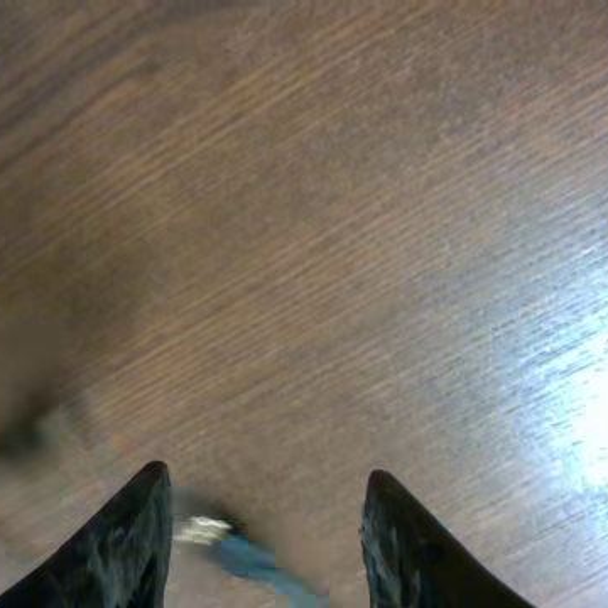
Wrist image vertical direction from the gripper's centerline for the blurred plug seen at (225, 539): down
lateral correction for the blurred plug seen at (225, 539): left
